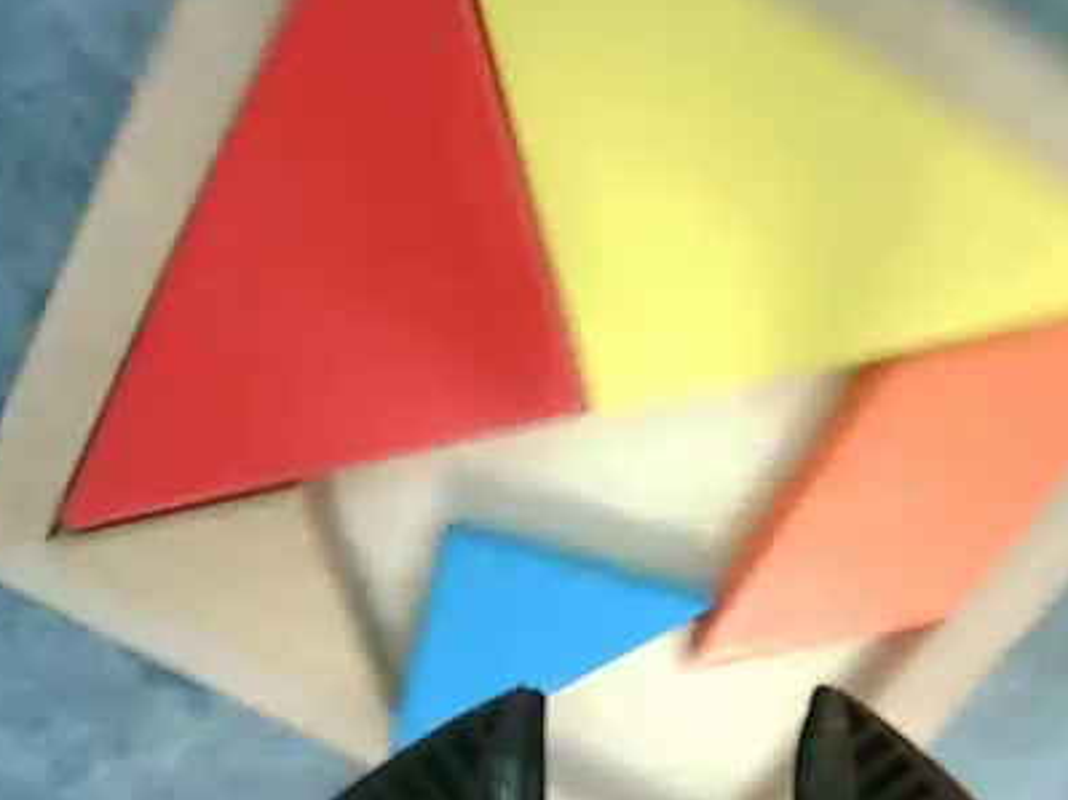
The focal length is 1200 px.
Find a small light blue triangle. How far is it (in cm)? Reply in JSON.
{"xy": [525, 624], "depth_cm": 15.7}
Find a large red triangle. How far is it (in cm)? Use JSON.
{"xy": [349, 263], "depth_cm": 13.6}
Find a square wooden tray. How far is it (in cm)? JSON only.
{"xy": [111, 303], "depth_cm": 14.0}
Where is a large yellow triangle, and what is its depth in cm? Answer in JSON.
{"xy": [764, 183], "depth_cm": 13.0}
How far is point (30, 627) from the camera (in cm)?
16.9
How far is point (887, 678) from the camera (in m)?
0.159
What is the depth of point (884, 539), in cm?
14.7
